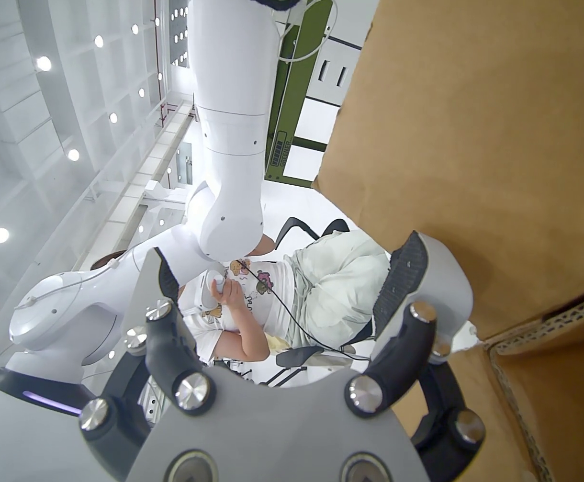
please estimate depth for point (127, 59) 448 centimetres
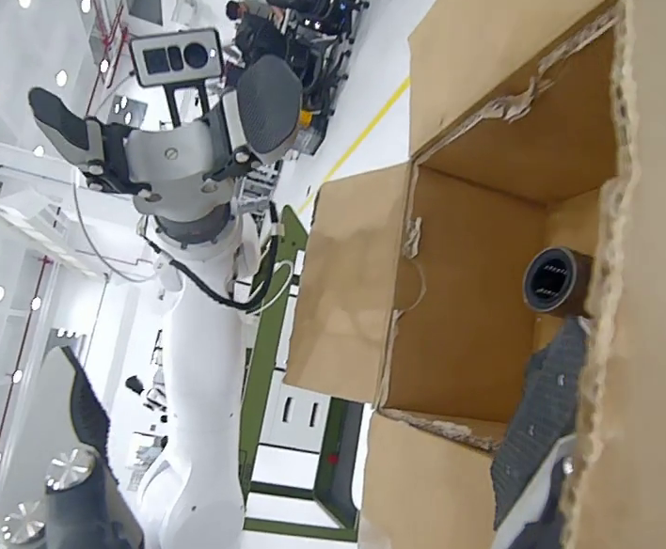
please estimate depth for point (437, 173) 43 centimetres
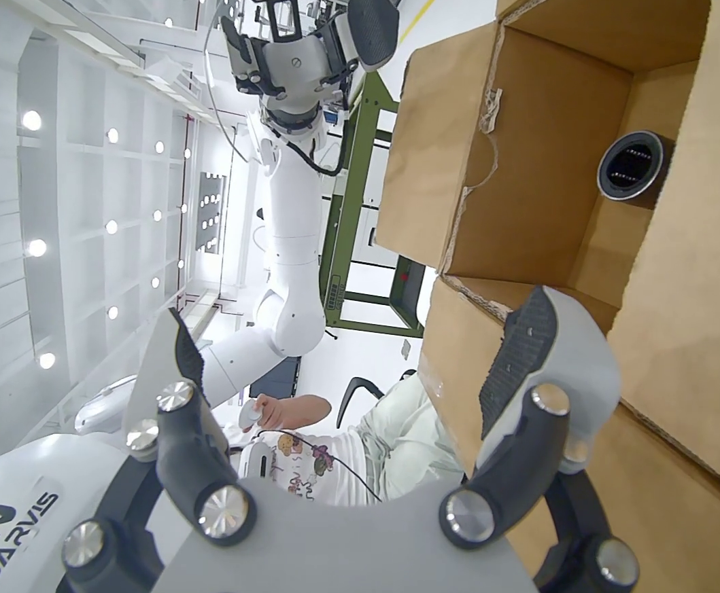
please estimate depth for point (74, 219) 441 centimetres
